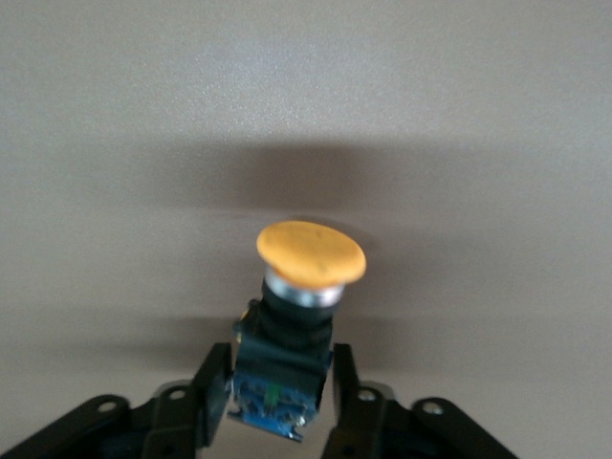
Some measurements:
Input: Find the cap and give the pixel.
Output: (x=311, y=254)
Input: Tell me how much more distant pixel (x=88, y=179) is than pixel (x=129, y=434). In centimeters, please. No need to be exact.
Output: By about 5 centimeters.
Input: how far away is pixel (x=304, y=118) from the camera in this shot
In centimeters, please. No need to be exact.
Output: Around 15 centimeters.
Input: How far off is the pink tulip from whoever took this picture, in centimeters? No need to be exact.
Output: The camera can't see the pink tulip from here.
